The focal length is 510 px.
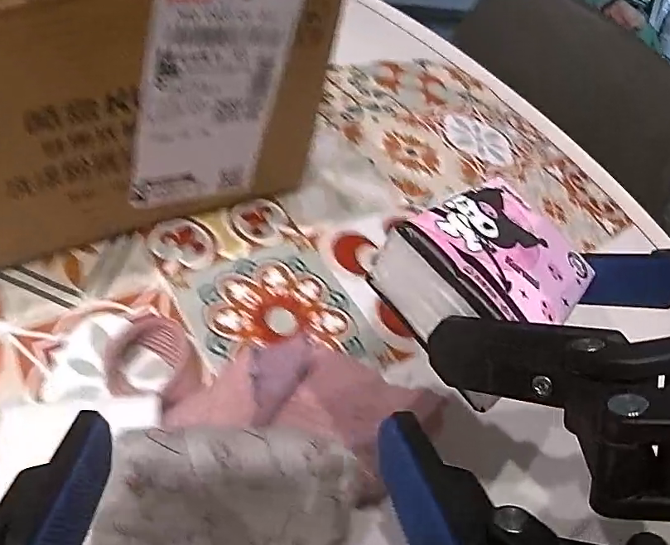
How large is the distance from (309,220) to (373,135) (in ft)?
0.41

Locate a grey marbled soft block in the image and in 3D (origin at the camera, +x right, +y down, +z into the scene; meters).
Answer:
(227, 514), at (-0.036, 0.086, 0.163)

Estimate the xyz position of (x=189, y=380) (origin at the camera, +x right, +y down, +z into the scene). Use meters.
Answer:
(-0.066, 0.050, 0.222)

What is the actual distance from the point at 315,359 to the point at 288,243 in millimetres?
85

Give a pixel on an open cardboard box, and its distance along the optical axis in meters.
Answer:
(94,84), 0.191 meters

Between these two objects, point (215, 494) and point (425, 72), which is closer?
point (215, 494)

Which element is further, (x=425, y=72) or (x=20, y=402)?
(x=425, y=72)

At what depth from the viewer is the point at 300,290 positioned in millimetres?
282

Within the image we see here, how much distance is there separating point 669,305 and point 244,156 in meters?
0.23

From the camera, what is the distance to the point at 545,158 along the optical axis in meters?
0.47

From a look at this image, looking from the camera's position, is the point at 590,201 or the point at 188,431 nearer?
the point at 188,431

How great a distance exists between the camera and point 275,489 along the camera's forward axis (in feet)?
0.55

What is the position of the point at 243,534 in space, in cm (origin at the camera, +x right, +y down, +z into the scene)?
(-3.0, 9.5, 16.5)

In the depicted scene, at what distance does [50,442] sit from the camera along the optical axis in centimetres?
18.9

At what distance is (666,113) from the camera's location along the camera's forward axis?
0.48m

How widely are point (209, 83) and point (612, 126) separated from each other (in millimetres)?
496

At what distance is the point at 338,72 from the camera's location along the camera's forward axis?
0.47 metres

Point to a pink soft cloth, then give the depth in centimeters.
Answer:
(301, 398), 22.6 centimeters

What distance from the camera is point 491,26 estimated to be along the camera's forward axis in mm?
614

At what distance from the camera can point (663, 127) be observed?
1.581ft
